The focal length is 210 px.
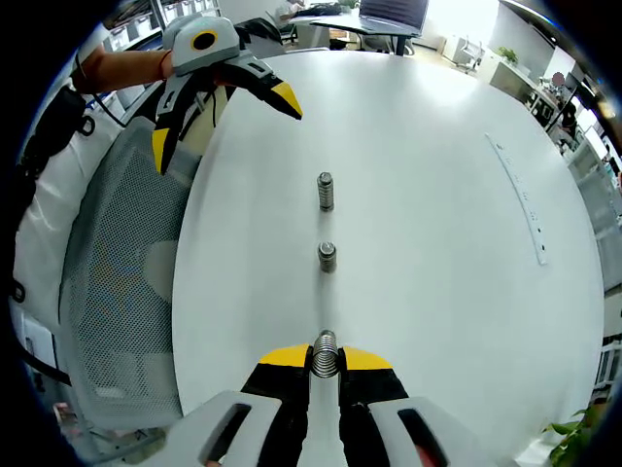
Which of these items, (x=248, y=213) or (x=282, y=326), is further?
(x=248, y=213)

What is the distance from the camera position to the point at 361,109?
1.011 feet

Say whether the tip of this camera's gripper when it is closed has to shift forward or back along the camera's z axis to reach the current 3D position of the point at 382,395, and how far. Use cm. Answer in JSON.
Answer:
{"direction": "back", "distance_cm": 6.3}

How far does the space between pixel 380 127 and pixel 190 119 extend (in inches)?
75.30

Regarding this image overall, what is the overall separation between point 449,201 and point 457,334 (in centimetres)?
17.4

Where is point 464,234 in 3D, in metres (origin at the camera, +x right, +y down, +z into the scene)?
(0.190, -0.018, 0.225)

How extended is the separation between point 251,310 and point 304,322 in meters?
0.060

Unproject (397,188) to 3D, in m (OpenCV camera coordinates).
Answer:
(0.101, -0.079, 0.249)

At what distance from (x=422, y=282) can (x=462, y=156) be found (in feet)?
0.804

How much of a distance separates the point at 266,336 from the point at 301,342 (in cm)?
3.8

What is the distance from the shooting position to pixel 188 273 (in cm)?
22.6

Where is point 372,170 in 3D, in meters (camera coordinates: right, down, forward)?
(0.071, -0.106, 0.259)

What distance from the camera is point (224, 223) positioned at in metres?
0.245

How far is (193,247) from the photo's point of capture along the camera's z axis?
237 millimetres

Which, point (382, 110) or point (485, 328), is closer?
point (485, 328)

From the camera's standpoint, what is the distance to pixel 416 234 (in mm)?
228

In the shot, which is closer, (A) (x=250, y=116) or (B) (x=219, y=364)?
(B) (x=219, y=364)

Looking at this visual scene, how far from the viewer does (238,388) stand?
7.13 inches

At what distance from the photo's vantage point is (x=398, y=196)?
9.66 inches

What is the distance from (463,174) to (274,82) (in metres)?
0.297

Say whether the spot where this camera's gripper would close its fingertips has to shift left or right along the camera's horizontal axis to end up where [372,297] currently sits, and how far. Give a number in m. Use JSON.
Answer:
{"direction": "right", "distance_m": 0.051}

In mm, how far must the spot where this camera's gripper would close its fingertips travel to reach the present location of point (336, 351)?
21

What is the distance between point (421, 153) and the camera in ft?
0.883

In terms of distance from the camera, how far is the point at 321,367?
0.318 ft

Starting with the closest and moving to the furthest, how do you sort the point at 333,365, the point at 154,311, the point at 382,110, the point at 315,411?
the point at 333,365
the point at 315,411
the point at 154,311
the point at 382,110

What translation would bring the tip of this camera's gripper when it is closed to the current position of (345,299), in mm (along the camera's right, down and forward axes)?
(22, -9, 84)

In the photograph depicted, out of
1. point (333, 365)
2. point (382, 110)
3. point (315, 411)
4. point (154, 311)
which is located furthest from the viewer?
point (382, 110)
